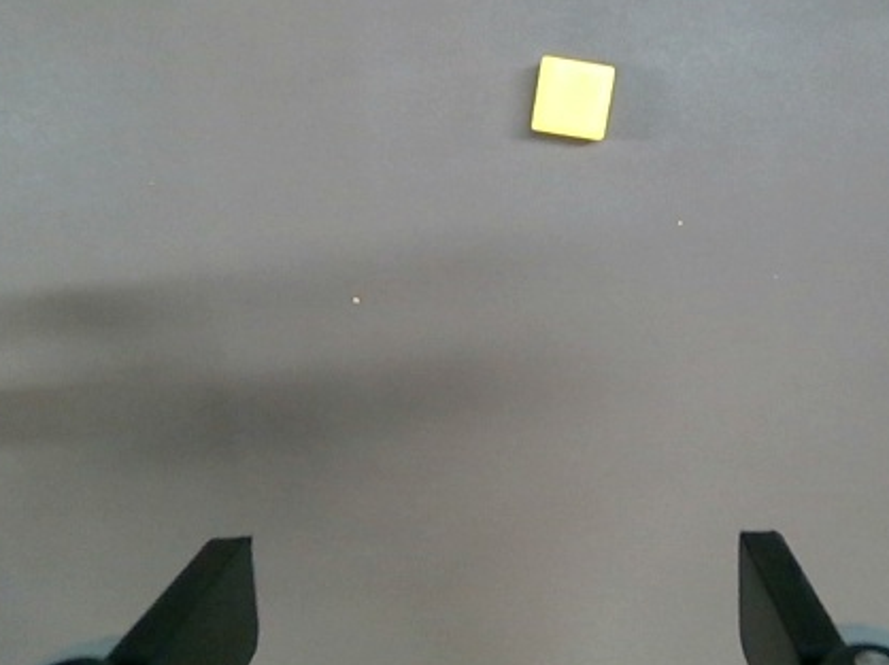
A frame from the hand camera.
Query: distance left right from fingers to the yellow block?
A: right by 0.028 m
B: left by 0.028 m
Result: A: right by 0.028 m
